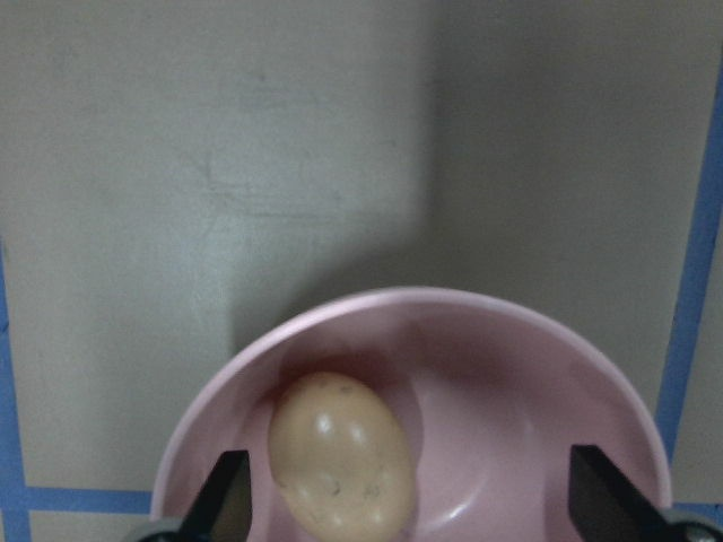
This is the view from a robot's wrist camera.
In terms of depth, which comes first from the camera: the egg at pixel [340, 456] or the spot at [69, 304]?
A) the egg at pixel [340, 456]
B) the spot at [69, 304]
A) the egg at pixel [340, 456]
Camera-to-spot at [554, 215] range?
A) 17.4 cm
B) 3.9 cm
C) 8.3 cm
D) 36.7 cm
A) 17.4 cm
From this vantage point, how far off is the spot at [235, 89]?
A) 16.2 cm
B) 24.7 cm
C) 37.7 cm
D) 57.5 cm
A) 16.2 cm
